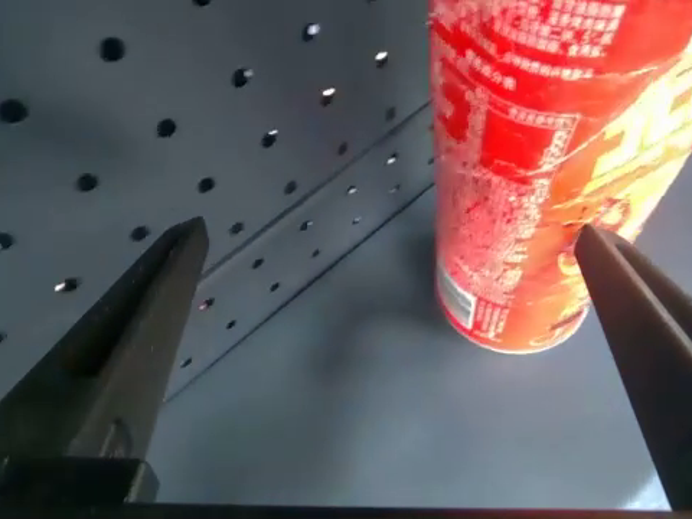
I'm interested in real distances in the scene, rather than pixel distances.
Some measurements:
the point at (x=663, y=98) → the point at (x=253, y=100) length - 10.5 cm
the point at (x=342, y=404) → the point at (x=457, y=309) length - 6.6 cm
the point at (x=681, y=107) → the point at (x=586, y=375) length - 14.0 cm
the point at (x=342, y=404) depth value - 20.6 cm
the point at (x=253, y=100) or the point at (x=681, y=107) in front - the point at (x=681, y=107)
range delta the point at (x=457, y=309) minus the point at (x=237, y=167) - 3.1 cm
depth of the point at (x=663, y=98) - 8.8 cm
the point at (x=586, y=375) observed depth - 20.1 cm
